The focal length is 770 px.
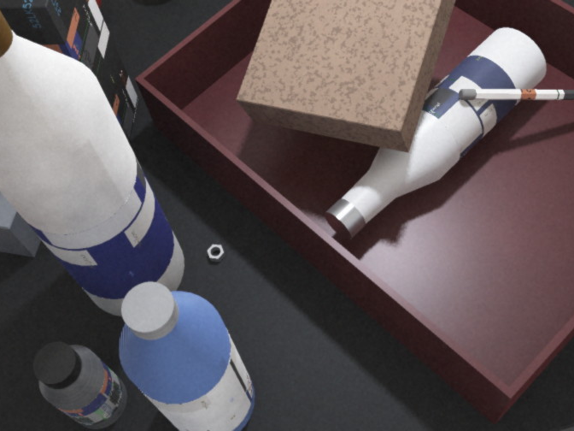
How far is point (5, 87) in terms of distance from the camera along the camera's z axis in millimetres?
410

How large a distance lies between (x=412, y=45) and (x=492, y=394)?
0.265 metres

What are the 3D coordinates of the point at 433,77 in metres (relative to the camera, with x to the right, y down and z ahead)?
(0.137, -0.129, 0.725)

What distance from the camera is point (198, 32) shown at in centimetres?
68.4

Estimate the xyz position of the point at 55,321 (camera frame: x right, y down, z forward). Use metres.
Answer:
(-0.197, 0.090, 0.648)

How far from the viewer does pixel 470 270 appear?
2.071 ft

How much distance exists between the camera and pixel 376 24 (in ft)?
2.005

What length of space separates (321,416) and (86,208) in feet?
0.799

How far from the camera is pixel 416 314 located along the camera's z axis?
543mm

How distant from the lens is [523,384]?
0.513 meters

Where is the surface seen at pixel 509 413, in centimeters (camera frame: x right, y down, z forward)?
(16.6, 14.7, 57.8)

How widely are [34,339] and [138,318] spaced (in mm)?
257

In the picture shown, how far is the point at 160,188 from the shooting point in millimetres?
700

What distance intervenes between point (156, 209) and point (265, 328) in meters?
0.136

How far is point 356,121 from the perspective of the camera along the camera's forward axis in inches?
23.29

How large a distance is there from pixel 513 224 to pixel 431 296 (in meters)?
0.095

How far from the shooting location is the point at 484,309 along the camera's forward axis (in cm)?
61.5

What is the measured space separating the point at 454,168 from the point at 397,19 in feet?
0.478
